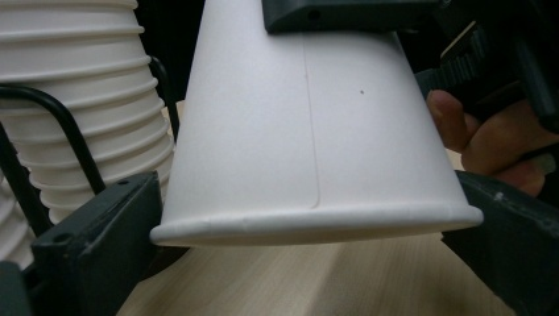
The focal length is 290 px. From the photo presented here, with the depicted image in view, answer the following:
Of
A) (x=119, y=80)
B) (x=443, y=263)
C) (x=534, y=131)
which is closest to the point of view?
(x=534, y=131)

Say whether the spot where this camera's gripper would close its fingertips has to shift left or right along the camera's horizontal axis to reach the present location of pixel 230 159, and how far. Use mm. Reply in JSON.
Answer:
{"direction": "left", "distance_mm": 20}

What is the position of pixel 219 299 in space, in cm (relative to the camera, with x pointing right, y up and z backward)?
(-3.6, -8.5, -17.2)

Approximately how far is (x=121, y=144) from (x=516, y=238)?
0.174 metres

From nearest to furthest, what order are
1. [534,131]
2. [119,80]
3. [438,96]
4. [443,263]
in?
1. [534,131]
2. [438,96]
3. [119,80]
4. [443,263]

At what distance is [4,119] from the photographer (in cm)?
13.6

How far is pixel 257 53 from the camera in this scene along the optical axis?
0.243 ft

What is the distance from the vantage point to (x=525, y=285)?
2.37 inches

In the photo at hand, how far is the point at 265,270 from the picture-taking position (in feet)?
0.622

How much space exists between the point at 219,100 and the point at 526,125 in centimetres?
10.5

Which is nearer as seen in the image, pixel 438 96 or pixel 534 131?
pixel 534 131

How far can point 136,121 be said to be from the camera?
0.163 metres

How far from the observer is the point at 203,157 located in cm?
6.7

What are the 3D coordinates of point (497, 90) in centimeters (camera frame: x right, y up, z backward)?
(8.2, 2.6, -10.7)

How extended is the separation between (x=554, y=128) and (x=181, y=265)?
20.2 centimetres

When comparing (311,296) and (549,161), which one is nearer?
(549,161)

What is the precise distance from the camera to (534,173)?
104 mm

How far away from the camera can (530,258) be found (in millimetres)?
58

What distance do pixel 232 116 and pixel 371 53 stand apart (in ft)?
0.135

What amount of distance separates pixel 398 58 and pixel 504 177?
0.071m

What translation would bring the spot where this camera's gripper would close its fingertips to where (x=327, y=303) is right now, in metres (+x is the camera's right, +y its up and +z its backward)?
(0.018, -0.078, -0.053)

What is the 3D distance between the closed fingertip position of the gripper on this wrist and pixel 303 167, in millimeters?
55

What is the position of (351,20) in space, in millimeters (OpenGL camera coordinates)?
(19, 37, -75)

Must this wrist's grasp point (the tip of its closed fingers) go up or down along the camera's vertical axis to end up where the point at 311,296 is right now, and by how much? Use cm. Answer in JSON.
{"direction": "down", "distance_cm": 7.6}

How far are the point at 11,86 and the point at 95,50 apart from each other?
0.038 meters

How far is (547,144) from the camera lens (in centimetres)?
10.0

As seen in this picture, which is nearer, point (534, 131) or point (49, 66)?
point (534, 131)
